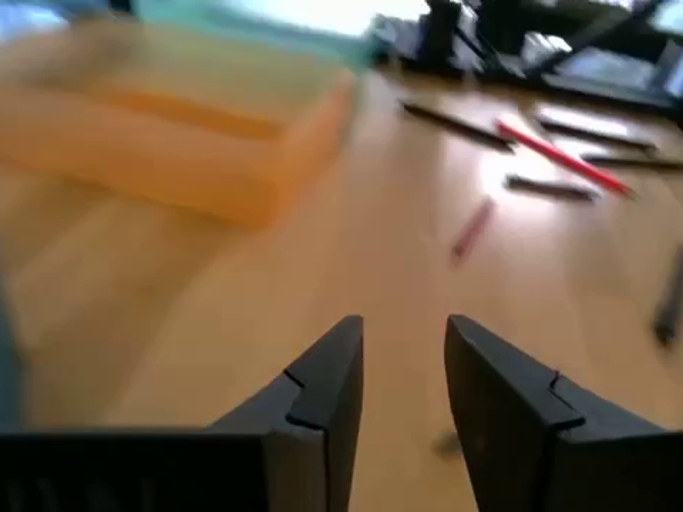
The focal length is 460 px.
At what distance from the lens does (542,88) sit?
631 mm

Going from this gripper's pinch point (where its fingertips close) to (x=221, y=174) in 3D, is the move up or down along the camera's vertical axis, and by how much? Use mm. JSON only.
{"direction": "up", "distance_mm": 74}

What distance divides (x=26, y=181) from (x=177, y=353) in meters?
0.194

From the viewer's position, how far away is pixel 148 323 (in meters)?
0.245

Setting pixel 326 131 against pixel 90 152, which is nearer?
pixel 90 152

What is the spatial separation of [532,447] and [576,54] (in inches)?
27.78

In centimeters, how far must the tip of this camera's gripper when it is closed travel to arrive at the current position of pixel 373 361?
13.7

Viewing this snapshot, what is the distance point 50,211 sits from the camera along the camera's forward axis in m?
0.304

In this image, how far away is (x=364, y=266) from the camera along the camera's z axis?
0.299 meters

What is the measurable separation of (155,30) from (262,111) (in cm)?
13.1

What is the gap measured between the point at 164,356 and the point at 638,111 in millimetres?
678

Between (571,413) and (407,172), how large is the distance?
357mm

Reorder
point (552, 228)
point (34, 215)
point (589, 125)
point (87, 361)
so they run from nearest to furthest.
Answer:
1. point (87, 361)
2. point (34, 215)
3. point (552, 228)
4. point (589, 125)

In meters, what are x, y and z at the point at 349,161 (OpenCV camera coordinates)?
(0.007, -0.083, 0.407)

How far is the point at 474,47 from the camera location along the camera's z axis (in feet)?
2.179

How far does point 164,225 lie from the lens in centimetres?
30.7

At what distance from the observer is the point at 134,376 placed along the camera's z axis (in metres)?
0.220

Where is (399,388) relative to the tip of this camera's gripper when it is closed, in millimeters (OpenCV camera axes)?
(14, 46, 121)

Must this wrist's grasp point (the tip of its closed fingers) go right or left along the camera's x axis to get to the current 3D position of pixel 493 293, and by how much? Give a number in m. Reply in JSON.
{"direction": "right", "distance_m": 0.083}

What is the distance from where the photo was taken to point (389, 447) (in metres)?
0.205

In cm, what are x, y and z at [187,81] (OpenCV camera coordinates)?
(-15.7, -17.7, 47.7)

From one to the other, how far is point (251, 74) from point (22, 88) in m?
0.216

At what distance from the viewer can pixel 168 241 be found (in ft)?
0.972

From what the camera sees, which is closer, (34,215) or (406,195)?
(34,215)

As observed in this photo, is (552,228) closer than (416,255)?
No

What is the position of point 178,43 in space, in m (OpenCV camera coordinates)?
(-0.163, -0.214, 0.470)

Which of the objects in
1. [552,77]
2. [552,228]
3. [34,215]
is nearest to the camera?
[34,215]
